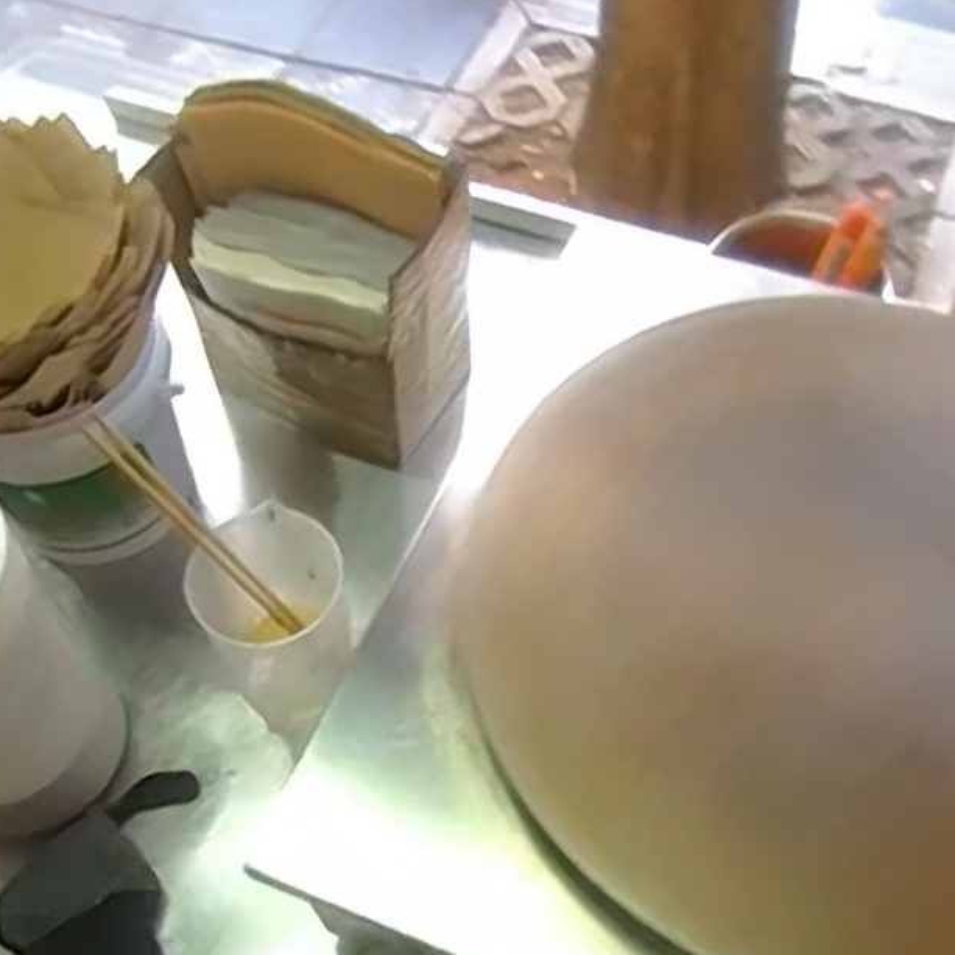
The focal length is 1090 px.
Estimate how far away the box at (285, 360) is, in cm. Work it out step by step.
Opposite edges: (320, 97), (320, 444)
Physical size: about 24.7 cm
Apparent size = 444 - 97 = 347 px
Distance from the camera = focal length * physical size / apparent size = 1090 * 24.7 / 347 = 77.6 cm
